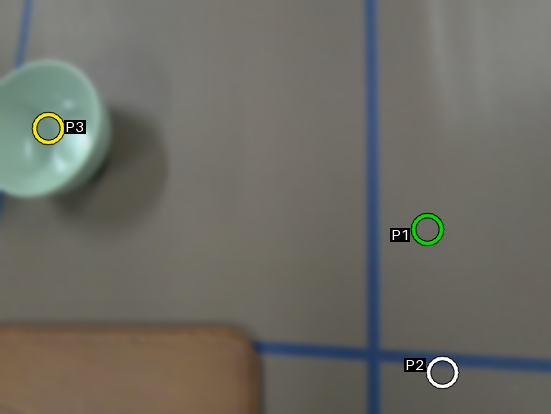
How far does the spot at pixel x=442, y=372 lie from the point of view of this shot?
Roughly 33.5cm.

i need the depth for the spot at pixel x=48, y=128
Roughly 43.5cm.

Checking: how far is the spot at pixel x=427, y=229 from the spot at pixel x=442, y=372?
Straight line: 12.0cm.

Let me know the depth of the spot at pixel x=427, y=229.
Maybe 35.4cm.

